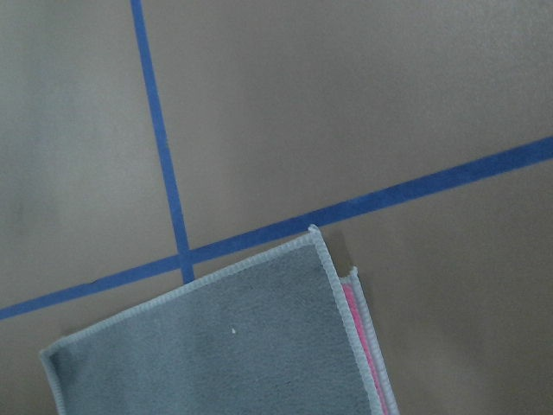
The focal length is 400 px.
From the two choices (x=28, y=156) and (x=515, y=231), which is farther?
(x=28, y=156)

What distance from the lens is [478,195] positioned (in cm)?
19.4

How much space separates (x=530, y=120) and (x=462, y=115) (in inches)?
1.17

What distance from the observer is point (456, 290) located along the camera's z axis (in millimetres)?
196

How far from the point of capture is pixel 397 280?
0.686 feet

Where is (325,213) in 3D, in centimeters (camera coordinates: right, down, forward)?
(2.8, 0.5, 22.9)

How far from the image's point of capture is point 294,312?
0.767ft

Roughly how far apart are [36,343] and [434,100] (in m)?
0.362

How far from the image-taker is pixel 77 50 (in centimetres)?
34.4

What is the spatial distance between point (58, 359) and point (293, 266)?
0.227 meters

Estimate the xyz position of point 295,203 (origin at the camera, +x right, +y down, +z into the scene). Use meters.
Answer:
(0.011, -0.001, 0.239)

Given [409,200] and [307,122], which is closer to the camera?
[409,200]

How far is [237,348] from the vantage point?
24.9 cm

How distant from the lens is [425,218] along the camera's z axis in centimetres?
20.5

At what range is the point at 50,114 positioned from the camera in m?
0.355

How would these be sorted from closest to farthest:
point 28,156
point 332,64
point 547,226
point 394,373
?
point 547,226
point 394,373
point 332,64
point 28,156

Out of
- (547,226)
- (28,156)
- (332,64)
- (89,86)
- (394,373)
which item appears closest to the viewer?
(547,226)

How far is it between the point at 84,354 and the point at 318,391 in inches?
7.72

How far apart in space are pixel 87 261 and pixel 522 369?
0.979 ft

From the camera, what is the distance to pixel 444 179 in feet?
0.662

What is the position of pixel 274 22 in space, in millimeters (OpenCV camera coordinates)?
(-1, -117, 255)

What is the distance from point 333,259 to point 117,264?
0.567 feet
